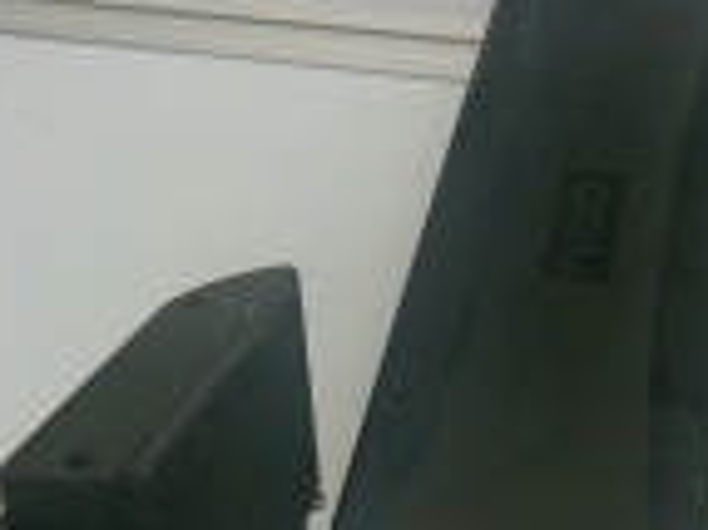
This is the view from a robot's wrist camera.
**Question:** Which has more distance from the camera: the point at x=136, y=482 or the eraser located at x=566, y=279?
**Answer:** the eraser located at x=566, y=279

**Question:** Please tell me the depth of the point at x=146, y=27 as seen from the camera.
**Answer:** 25.3 centimeters

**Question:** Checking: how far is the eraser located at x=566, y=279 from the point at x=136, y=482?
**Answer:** 9.5 centimeters

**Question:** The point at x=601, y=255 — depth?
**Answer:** 15.7 centimeters

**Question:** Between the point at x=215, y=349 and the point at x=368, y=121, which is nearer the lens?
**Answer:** the point at x=215, y=349

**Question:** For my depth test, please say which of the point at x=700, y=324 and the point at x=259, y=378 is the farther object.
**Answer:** the point at x=700, y=324

